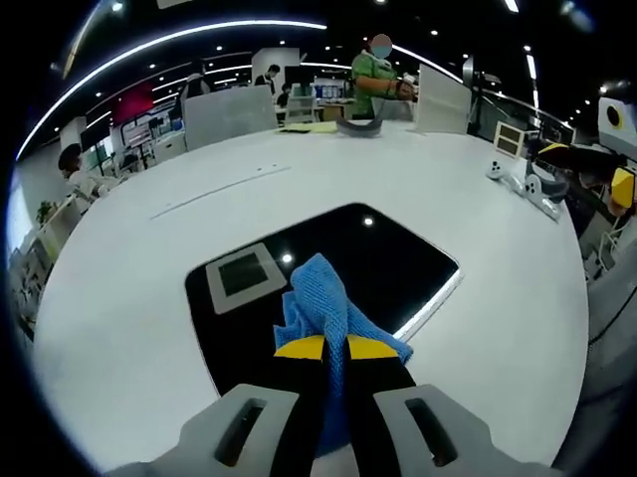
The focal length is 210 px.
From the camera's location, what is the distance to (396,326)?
0.449 ft

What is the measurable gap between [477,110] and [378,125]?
1567 mm

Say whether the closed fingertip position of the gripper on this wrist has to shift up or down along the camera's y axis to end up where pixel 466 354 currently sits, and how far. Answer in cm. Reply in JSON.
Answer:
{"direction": "down", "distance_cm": 3.2}

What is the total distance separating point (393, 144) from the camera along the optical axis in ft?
1.91

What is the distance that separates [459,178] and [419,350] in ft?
1.32

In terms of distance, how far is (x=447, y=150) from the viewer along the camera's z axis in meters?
0.60

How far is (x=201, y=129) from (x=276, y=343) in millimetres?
985

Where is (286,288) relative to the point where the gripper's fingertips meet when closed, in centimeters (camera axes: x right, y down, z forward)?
(-3.3, -1.4, 4.0)

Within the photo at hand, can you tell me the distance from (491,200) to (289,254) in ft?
1.24

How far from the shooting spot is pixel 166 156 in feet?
5.82

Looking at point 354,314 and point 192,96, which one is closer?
point 354,314

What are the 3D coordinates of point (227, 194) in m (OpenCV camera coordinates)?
(-0.174, -0.083, 0.318)

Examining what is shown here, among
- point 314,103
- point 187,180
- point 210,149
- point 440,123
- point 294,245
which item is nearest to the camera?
point 294,245

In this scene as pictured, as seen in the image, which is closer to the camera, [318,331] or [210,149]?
[318,331]

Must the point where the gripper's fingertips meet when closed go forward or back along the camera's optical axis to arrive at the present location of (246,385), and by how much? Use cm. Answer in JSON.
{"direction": "back", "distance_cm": 6.7}

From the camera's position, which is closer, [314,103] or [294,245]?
[294,245]

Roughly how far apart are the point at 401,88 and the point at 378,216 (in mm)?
1312

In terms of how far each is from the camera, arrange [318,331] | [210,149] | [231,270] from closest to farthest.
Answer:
[318,331] → [231,270] → [210,149]

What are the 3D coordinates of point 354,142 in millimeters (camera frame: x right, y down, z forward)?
(72, -301, 577)

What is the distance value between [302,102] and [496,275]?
3206mm

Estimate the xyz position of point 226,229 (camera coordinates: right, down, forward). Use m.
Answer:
(-0.129, -0.018, 0.239)

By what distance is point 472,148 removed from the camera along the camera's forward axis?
72.5 cm

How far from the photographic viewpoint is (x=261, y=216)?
259mm

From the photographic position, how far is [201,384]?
0.10 m

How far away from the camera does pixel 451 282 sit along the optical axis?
164 mm

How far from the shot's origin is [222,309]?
0.15 metres

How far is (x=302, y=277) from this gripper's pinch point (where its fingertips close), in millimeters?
33
